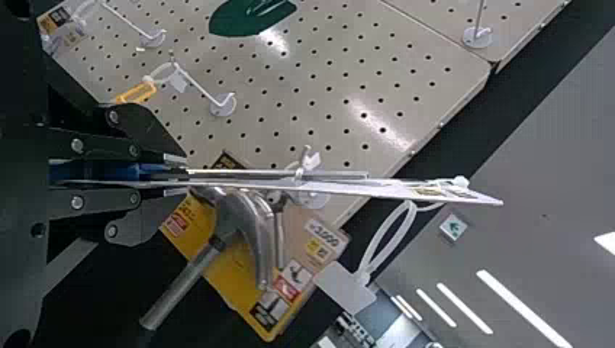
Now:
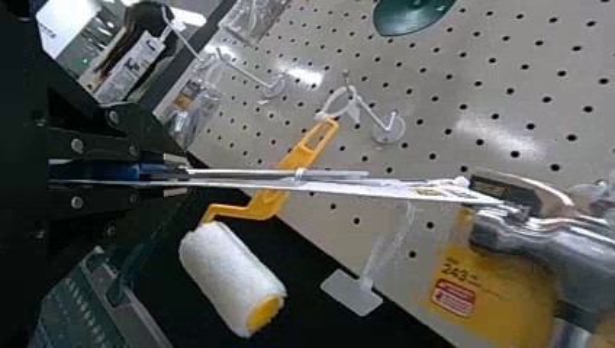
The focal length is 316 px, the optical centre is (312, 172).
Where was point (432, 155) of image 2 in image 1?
[243, 134]
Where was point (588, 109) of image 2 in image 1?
[347, 131]
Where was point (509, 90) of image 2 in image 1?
[311, 102]
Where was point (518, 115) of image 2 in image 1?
[308, 122]
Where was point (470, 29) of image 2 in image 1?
[312, 46]
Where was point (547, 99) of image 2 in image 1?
[330, 116]
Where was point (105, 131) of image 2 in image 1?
on the gripper
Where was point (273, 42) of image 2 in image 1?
out of view
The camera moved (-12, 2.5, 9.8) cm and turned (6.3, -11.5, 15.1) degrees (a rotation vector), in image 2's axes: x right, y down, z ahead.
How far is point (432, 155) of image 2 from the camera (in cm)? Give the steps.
In image 1: (243, 134)
Lens distortion: small
With the camera's turn undone = (243, 134) rotated by (-6.3, 11.5, -15.1) degrees = (304, 180)
Shift in x = 304 − 432 = -128 px
Pixels from centre = 304 − 312 = -8 px
Depth = (focal length × move right − pixels from centre × move ahead) ÷ shift = (316 × (-12) − (-8) × 9.8) ÷ (-128) = (-3792 − (-78.4)) ÷ (-128) = -3713.6 ÷ (-128) = 29.0 cm
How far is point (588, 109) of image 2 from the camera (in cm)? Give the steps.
In image 1: (347, 131)
Lens distortion: small
With the camera's turn undone = (347, 131) rotated by (-6.3, 11.5, -15.1) degrees = (404, 148)
Shift in x = 404 − 588 = -184 px
Pixels from centre = 404 − 312 = 92 px
Depth = (focal length × move right − pixels from centre × move ahead) ÷ shift = (316 × (-12) − 92 × 9.8) ÷ (-184) = (-3792 − 901.6) ÷ (-184) = -4693.6 ÷ (-184) = 25.5 cm
